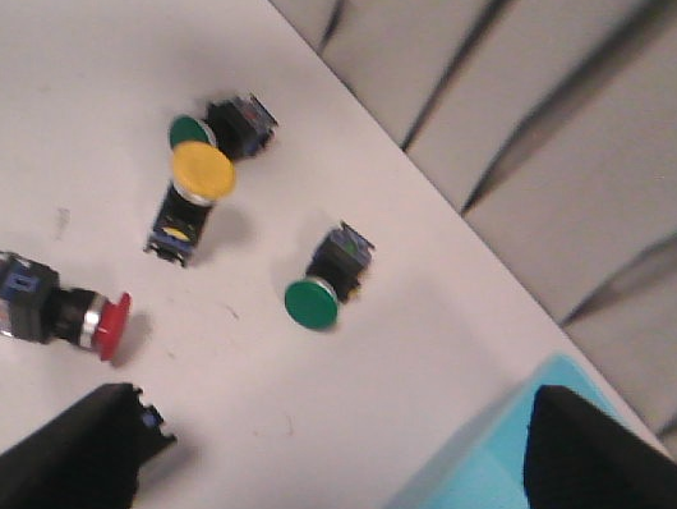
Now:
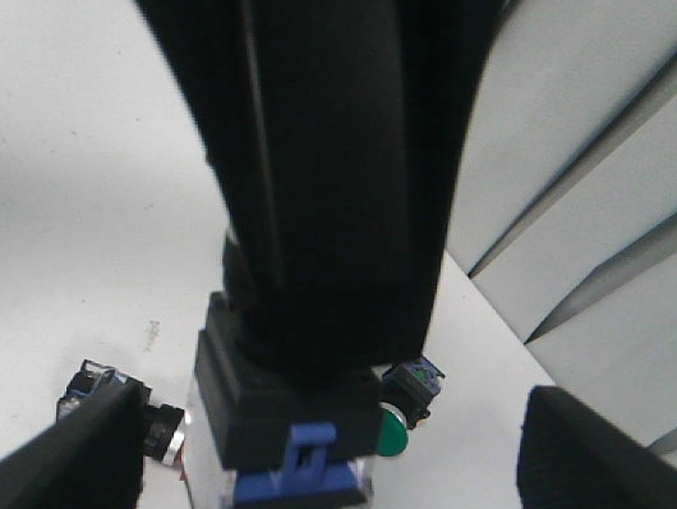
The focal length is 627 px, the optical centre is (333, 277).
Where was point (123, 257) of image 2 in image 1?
[21, 146]
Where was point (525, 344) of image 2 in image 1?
[461, 214]
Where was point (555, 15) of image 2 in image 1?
out of view
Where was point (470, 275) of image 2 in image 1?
[404, 149]
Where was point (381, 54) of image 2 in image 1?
moved
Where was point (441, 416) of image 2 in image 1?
[375, 288]
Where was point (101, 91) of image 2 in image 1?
out of view
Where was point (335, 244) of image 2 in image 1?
moved
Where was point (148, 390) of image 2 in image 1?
[55, 275]
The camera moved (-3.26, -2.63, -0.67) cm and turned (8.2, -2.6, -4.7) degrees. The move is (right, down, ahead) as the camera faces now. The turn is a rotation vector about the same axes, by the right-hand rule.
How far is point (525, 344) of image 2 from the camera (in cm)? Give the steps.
Same point in image 1: (461, 214)
Lens distortion: small
Without the rotation = (461, 214) rotated by (-8.2, 2.6, 4.7) degrees = (492, 316)
Shift in x = 492 − 525 = -33 px
Pixels from centre = 492 − 333 = 159 px
Depth = (focal length × move right − pixels from centre × move ahead) ÷ shift = (627 × (-3.26) − 159 × (-0.67)) ÷ (-33) = (-2044.02 − (-106.53)) ÷ (-33) = -1937.49 ÷ (-33) = 58.7 cm
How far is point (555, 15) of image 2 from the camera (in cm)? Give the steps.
Same point in image 1: out of view, so can't triangulate
Depth ≈ 46.7 cm
